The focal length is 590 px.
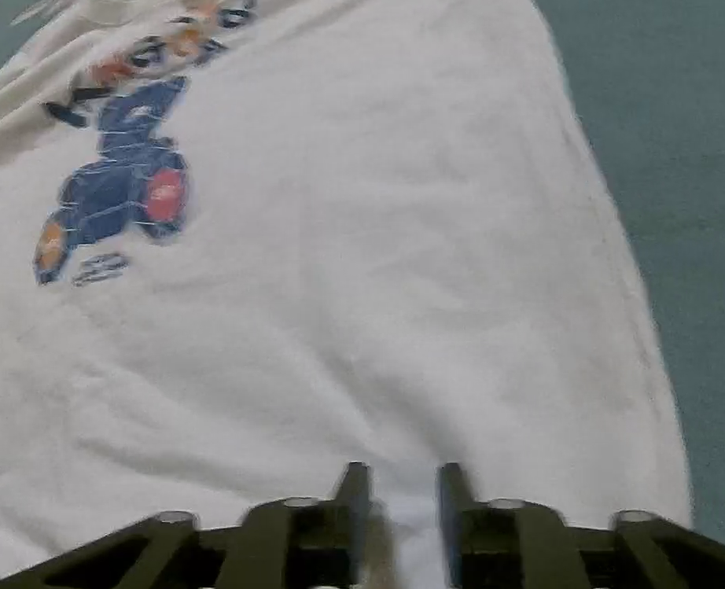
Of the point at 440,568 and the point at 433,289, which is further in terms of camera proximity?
the point at 433,289

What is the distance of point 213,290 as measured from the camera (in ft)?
0.74

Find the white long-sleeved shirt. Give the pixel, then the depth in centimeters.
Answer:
(299, 244), 22.0 centimeters

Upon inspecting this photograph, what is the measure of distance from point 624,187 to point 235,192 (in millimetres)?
155

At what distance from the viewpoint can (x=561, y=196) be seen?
189mm

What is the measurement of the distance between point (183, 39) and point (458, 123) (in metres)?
0.18

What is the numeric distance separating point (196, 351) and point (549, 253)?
0.13 meters

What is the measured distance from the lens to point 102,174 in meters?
0.29

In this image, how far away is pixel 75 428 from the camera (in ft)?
0.72

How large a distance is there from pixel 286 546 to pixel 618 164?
176 mm

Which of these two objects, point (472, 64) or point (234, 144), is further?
point (234, 144)

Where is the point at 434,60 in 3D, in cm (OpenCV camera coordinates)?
(2.9, -10.1, 23.8)

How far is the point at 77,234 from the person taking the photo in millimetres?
273

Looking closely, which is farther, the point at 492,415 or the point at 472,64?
the point at 472,64

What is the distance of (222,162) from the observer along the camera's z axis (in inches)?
10.04

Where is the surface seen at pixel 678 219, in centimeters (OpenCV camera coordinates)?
(10.7, -2.8, 17.8)

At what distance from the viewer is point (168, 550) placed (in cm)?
7.8

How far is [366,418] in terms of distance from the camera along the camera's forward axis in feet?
0.59
